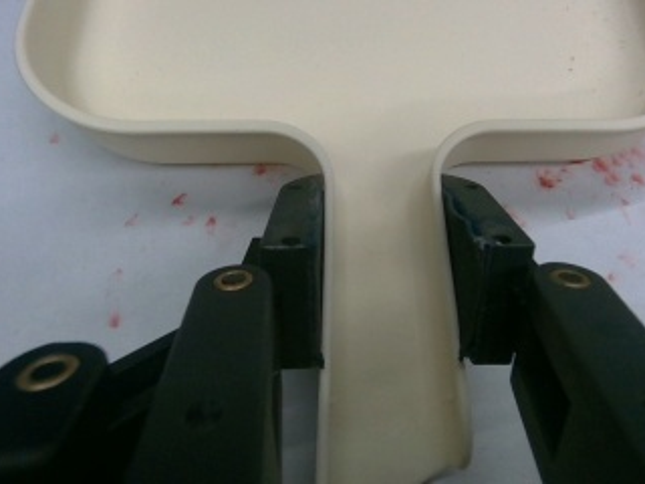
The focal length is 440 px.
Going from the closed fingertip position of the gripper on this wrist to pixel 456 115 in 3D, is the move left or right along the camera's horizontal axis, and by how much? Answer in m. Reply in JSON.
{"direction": "right", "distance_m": 0.022}

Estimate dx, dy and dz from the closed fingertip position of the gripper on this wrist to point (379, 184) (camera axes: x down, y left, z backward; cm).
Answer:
(-0.9, -0.1, 0.2)

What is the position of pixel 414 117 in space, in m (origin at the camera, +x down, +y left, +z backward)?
(-0.032, -0.024, -0.112)

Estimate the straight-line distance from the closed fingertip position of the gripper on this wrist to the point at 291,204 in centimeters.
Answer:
2.7

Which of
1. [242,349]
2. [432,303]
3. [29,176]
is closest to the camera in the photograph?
[242,349]

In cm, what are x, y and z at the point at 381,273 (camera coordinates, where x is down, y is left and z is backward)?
(0.7, -1.4, -10.1)

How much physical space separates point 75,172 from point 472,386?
11.5 centimetres

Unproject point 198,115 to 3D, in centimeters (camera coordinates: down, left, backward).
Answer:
(-3.3, 3.2, -11.7)

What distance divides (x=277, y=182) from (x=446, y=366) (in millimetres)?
58

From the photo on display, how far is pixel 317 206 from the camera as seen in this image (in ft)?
0.288

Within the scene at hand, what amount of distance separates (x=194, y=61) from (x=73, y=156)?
4.2 cm

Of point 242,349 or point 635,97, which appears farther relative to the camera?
point 635,97

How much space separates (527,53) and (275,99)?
0.233ft

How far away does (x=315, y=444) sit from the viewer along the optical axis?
0.091 m

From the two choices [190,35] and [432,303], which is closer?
[432,303]

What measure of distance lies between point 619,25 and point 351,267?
105 millimetres

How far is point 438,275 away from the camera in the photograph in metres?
0.096

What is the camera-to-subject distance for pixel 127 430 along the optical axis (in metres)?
0.064

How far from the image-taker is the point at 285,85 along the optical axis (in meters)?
0.119

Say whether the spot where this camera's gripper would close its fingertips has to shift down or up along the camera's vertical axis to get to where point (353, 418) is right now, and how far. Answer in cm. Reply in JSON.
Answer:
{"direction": "down", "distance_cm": 4.1}

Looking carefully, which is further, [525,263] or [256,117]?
[256,117]

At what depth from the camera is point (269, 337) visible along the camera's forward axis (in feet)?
0.204

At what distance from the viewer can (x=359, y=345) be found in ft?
0.314

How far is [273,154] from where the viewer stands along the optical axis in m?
0.105

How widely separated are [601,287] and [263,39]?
10.8 cm

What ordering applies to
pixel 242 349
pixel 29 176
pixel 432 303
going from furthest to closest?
pixel 29 176, pixel 432 303, pixel 242 349

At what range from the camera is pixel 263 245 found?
2.97 inches
